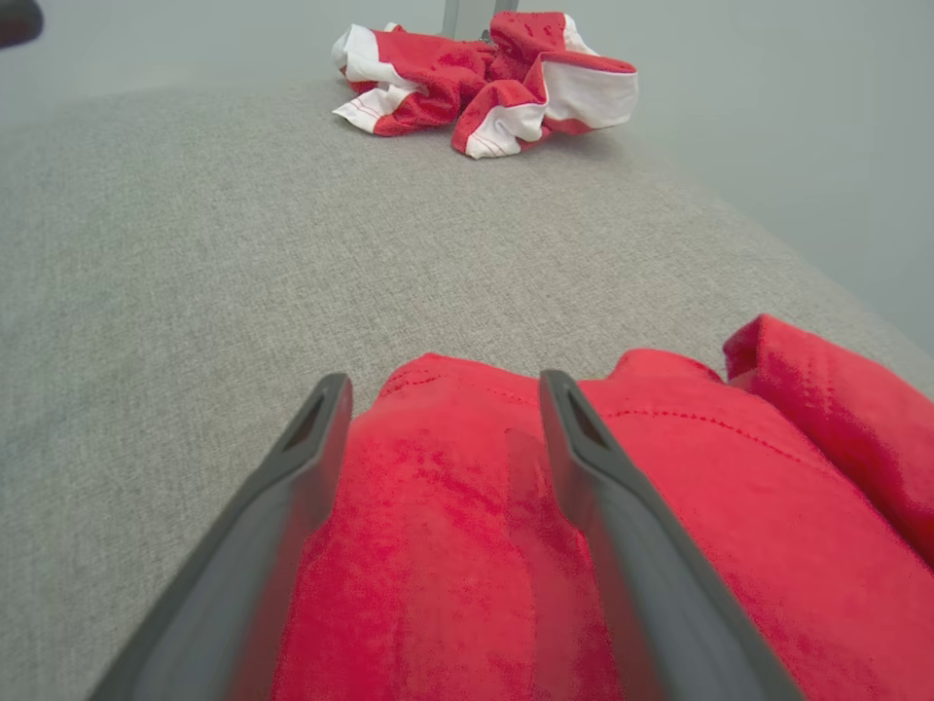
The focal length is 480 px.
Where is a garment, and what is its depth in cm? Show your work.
Position in the image: (525, 89)
Endpoints: (355, 97), (635, 72)
Size in pixels = sqrt((635 - 355)^2 + (97 - 72)^2) = 281 px
Actual size: about 17.4 cm
Distance = focal length * actual size / size in pixels = 480 * 17.4 / 281 = 29.7 cm
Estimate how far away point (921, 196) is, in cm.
42.7
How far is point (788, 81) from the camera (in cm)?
49.5
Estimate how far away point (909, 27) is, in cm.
40.2
